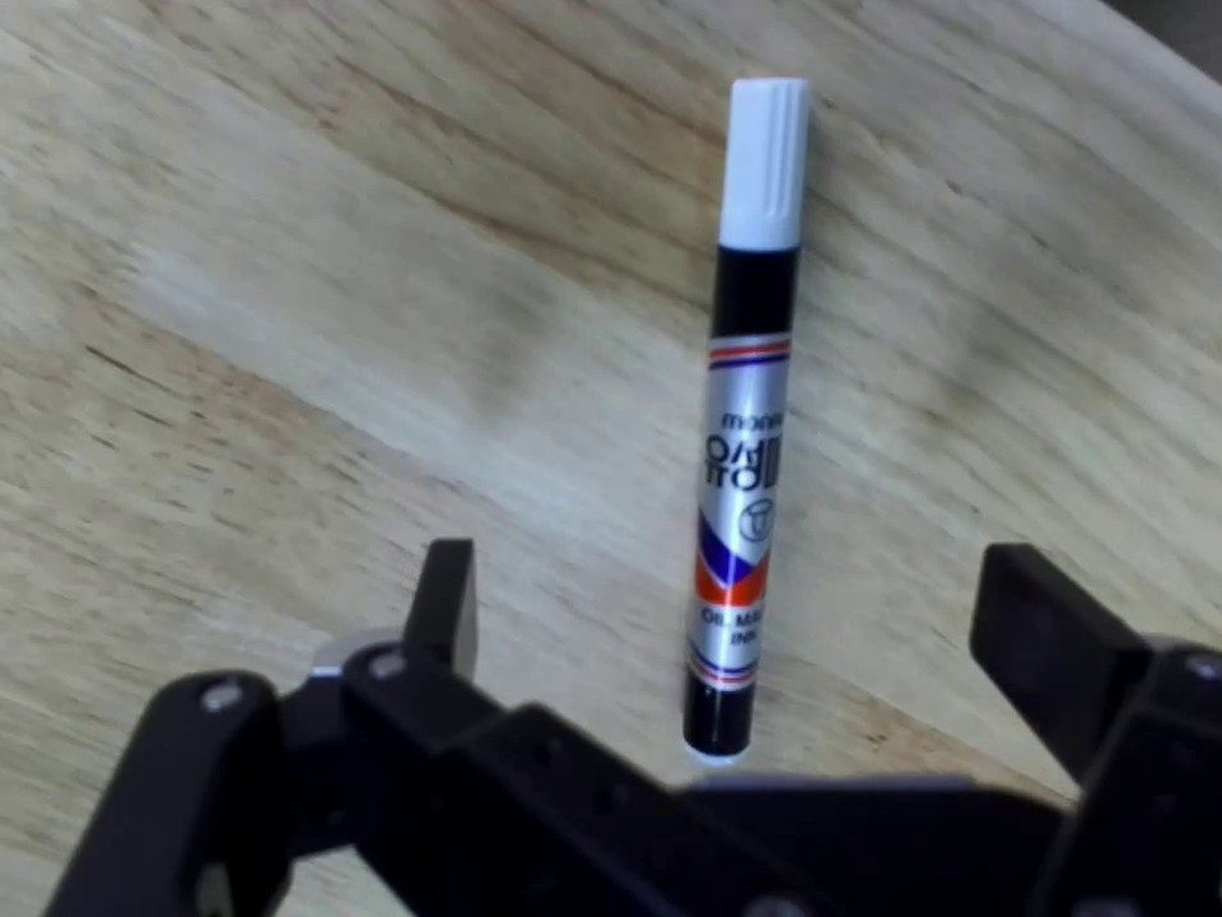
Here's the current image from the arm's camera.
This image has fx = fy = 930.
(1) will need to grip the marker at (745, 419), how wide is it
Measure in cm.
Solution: About 1.5 centimeters
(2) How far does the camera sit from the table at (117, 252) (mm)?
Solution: About 187 millimeters
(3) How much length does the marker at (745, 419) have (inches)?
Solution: About 5.6 inches
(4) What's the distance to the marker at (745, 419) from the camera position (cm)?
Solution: About 17.9 centimeters
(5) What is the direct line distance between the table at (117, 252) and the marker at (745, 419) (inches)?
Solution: About 5.1 inches
